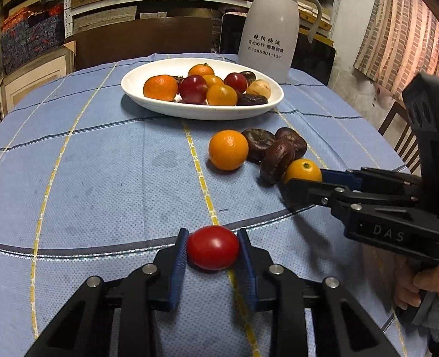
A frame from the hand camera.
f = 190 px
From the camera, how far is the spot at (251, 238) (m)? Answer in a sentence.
The spot at (251, 238) lies at roughly 0.135 meters from the camera.

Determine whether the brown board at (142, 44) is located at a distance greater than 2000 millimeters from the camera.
no

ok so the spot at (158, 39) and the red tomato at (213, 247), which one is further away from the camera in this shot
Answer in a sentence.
Of the spot at (158, 39) and the red tomato at (213, 247), the one with the larger depth is the spot at (158, 39).

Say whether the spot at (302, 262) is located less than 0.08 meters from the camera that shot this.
no

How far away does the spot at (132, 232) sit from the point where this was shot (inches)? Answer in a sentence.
From the viewpoint of this photo, the spot at (132, 232) is 4.8 inches away.

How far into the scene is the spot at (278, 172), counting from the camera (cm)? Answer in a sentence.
In this image, the depth of the spot at (278, 172) is roughly 15.5 centimeters.

